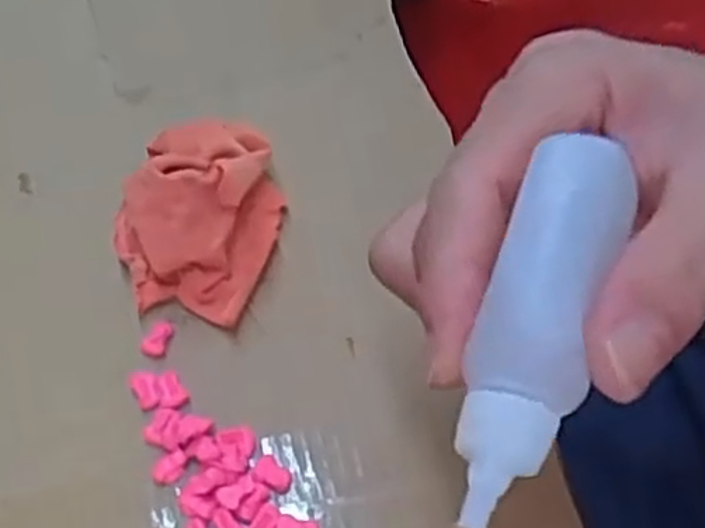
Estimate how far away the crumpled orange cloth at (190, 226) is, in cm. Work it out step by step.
Endpoints: (214, 120), (214, 325)
Real size ≈ 6.7 cm
Apparent size = 325 - 120 = 205 px
Focal length ≈ 930 px
Depth = focal length × real size / apparent size = 930 × 6.7 / 205 = 30.4 cm
